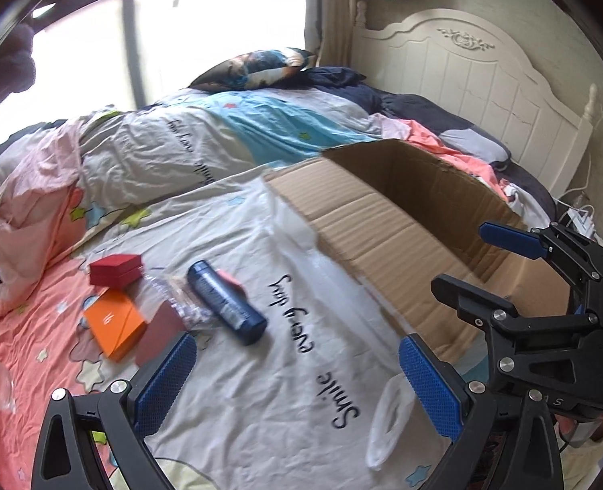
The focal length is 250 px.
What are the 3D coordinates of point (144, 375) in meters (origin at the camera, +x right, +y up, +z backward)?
(-0.057, -0.046, -0.067)

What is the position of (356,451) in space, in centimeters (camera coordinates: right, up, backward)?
(6.0, -21.6, -18.8)

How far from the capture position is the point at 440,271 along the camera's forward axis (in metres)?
0.164

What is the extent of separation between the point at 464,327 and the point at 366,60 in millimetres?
1689

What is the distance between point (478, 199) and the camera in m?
0.276

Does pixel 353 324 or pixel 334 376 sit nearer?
pixel 334 376

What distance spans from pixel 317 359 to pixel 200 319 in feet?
0.478

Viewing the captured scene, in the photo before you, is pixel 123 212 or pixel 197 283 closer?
pixel 197 283

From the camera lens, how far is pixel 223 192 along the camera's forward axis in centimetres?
47.9

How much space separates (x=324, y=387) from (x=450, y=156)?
709mm

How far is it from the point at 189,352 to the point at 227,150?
50.9cm

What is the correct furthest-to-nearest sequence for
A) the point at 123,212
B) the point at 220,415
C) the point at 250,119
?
1. the point at 250,119
2. the point at 123,212
3. the point at 220,415

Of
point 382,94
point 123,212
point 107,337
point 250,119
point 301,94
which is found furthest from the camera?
point 382,94

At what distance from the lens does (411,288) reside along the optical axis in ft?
0.512

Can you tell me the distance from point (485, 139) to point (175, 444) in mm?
1265

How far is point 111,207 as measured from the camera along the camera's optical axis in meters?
0.394

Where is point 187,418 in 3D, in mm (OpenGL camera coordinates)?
(-127, -188, -201)

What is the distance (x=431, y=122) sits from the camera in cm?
83.0

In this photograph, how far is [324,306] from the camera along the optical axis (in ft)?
1.020

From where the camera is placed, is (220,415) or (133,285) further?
(133,285)

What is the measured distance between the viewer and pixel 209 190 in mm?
468

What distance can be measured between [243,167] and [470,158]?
65.7 centimetres

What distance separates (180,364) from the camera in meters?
0.087
